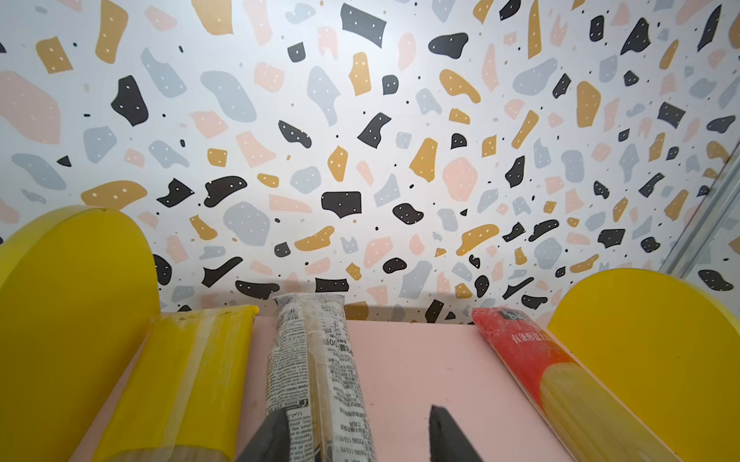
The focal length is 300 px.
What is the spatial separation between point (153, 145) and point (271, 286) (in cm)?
21.7

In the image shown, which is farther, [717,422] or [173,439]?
[717,422]

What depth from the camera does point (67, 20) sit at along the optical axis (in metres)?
0.29

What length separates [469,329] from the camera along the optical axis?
0.38 m

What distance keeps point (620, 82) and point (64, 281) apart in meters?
0.65

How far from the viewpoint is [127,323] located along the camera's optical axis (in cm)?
24.2

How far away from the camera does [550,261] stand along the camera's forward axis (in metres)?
0.56

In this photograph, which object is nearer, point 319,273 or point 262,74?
point 262,74

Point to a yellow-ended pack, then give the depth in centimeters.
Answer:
(188, 382), 20.9 centimeters

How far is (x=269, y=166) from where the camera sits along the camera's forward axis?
1.258 feet

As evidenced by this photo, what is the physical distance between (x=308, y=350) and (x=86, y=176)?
1.032 feet

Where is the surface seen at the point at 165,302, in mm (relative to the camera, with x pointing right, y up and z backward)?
(-283, -93, -406)

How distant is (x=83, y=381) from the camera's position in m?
0.19

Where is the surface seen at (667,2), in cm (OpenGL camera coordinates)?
(39.4, 28.1, -44.0)

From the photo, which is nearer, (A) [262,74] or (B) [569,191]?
(A) [262,74]

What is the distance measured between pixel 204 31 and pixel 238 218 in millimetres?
189

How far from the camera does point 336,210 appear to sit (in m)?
0.43

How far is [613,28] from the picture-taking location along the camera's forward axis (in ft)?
1.42
